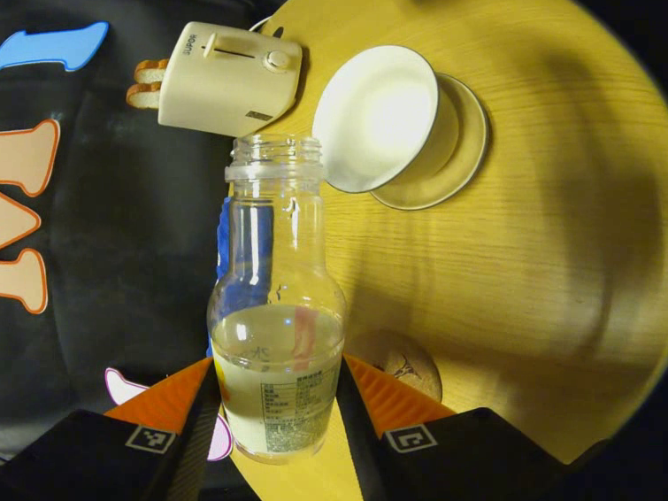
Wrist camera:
Find out if the spot at pixel (349, 91) is farther than 7 cm from the camera
[A] No
[B] Yes
=> B
Depth of the spot at pixel (251, 333) from the viewer?
[A] 14.8 cm
[B] 36.7 cm
[C] 9.4 cm
[D] 23.3 cm
=> C
The spot at pixel (276, 137) from the spot at pixel (316, 32), distance?
[A] 16.8 cm
[B] 33.4 cm
=> B
What's the straight distance from the spot at pixel (349, 91) over to the spot at pixel (251, 333)?
[A] 14.7 cm
[B] 51.9 cm
[C] 22.4 cm
[D] 34.1 cm
=> A
